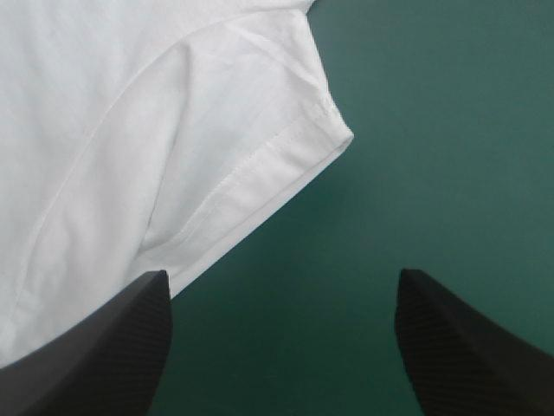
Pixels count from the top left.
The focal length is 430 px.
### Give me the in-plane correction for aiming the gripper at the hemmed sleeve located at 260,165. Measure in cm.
left 1.0 centimetres, up 0.8 centimetres

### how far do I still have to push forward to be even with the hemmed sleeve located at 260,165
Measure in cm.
10.2 centimetres

